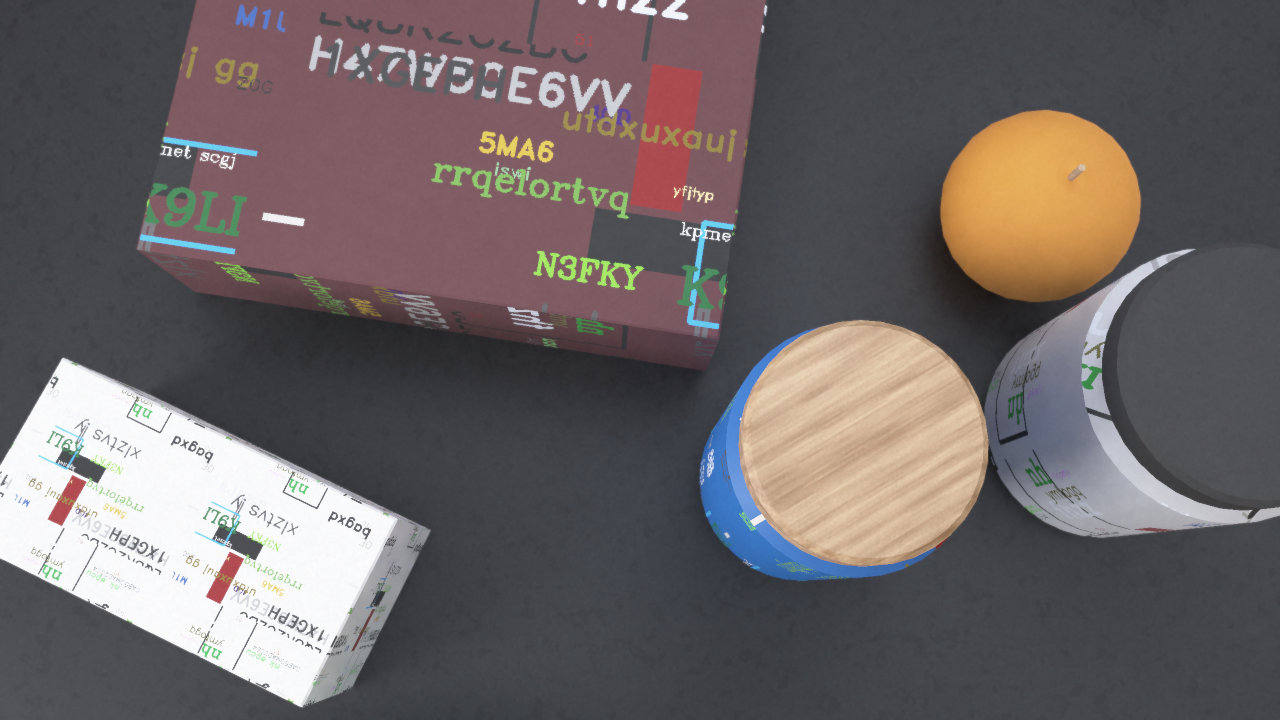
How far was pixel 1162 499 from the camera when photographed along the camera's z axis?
36.1 centimetres

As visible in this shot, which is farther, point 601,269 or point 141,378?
point 141,378

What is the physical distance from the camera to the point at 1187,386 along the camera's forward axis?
348 mm

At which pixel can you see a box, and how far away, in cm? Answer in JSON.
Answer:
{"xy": [201, 536], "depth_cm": 38.2}

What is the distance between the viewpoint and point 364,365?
46.9 centimetres

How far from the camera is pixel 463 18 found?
16.98 inches

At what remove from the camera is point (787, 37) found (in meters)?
0.499

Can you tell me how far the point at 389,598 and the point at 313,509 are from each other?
0.066 metres

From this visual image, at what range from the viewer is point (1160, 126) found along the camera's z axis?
19.51 inches

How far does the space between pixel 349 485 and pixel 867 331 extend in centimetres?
22.0

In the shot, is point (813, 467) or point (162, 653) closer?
point (813, 467)

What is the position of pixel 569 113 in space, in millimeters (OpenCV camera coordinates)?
(-25, -88, 426)

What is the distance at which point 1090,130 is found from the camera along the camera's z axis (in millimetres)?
431

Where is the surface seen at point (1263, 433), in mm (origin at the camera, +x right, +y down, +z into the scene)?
(180, 21, 346)

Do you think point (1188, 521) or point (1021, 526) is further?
point (1021, 526)

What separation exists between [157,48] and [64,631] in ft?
0.768

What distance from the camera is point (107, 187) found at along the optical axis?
480mm

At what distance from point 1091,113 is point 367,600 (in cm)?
34.6
